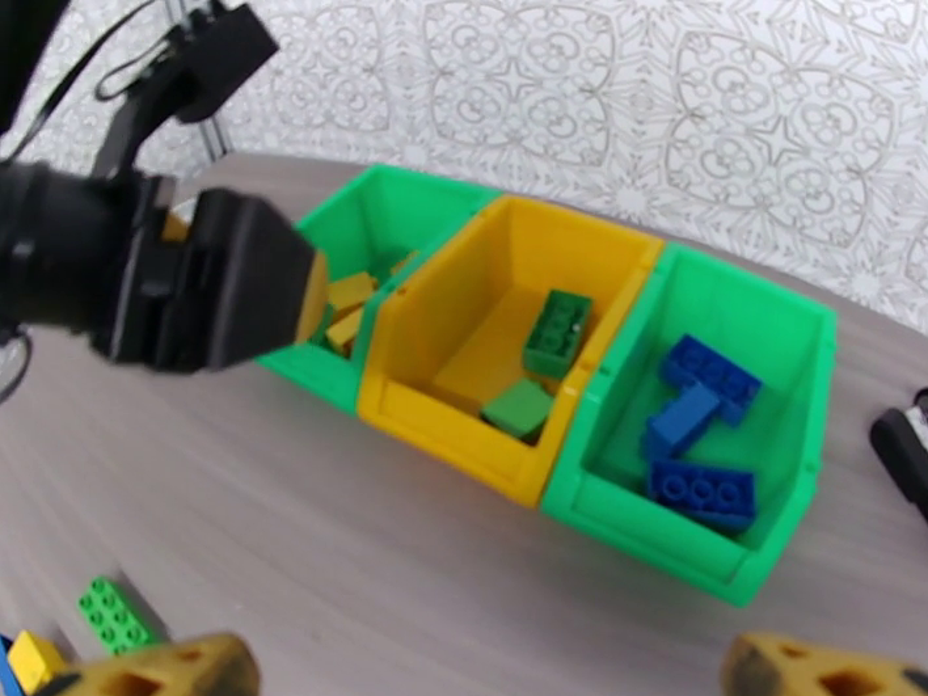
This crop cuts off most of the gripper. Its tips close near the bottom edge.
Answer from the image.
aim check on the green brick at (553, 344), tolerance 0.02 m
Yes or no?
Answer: no
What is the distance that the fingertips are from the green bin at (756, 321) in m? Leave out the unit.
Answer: 0.30
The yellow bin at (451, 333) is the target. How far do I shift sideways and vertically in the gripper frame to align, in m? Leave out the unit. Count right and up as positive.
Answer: -0.03, -0.04
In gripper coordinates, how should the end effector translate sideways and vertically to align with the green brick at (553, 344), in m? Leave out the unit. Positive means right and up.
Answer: +0.03, -0.04
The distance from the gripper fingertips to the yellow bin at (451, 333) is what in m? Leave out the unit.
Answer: 0.29
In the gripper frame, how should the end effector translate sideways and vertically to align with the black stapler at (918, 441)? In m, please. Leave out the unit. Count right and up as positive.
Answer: +0.29, -0.07
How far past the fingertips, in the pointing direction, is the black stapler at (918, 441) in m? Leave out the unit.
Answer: 0.18
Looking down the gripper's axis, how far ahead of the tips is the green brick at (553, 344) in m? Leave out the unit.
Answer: 0.28
